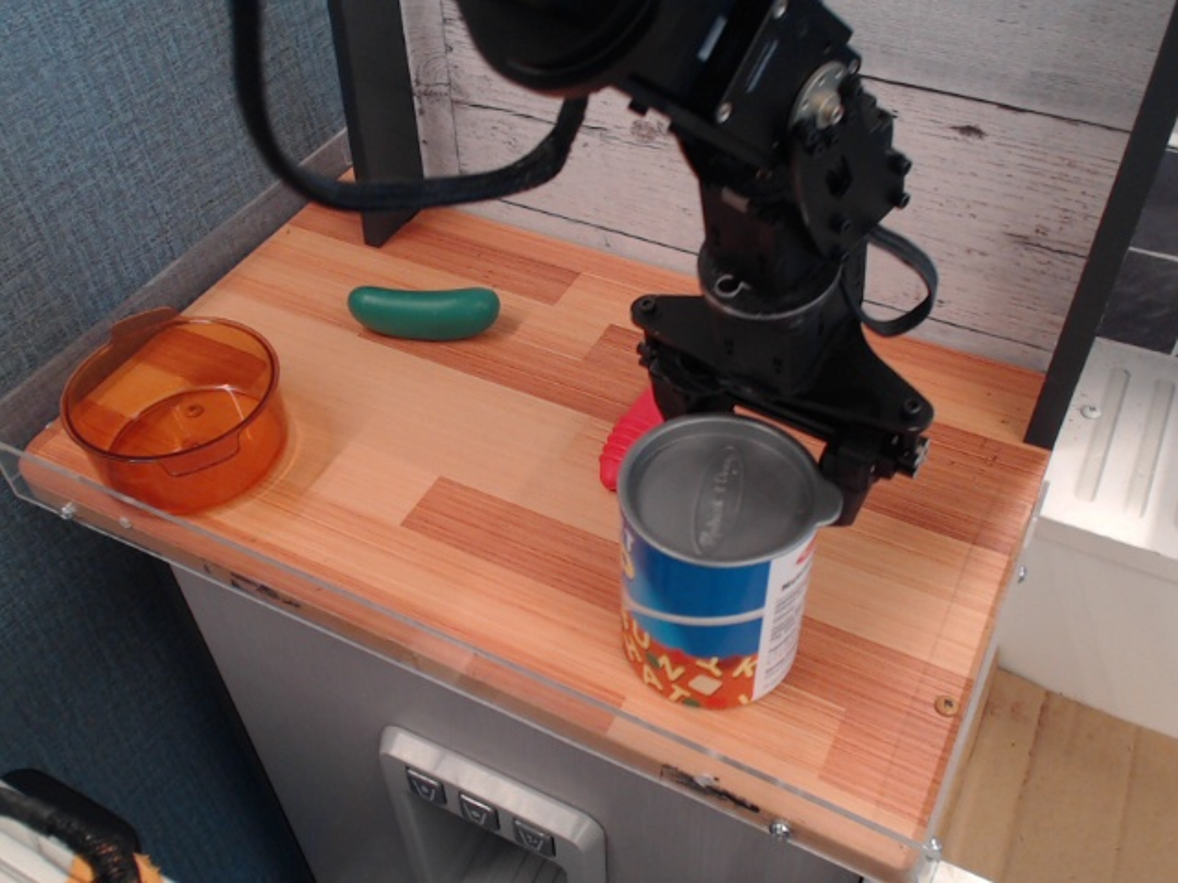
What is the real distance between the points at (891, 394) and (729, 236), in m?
0.076
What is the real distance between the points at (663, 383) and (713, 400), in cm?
3.2
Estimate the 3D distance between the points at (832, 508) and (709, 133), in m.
0.184
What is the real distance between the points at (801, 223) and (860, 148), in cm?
2.5
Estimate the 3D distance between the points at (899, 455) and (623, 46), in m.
0.195
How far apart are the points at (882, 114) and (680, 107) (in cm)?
9.0
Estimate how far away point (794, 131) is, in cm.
24.5
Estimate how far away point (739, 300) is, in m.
0.305
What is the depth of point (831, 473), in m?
0.357
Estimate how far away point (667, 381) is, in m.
0.371
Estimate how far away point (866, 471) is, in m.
0.344
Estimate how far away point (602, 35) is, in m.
0.184
